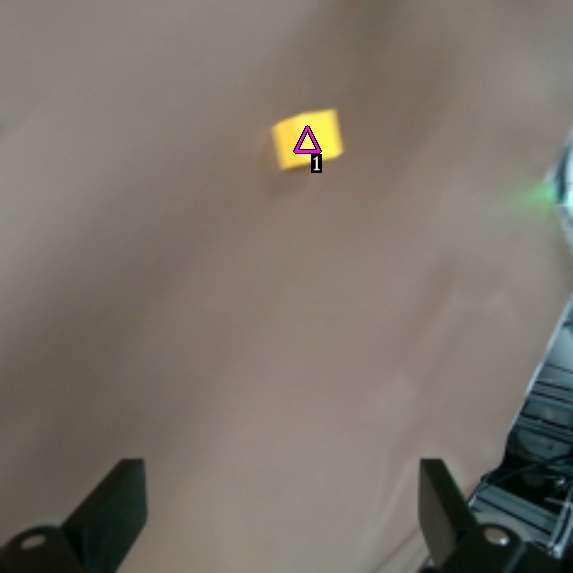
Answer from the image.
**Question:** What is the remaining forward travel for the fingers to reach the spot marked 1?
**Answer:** Around 14.3 inches.

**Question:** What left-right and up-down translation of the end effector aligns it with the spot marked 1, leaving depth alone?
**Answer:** 0.1 inches to the right, 7.8 inches up.

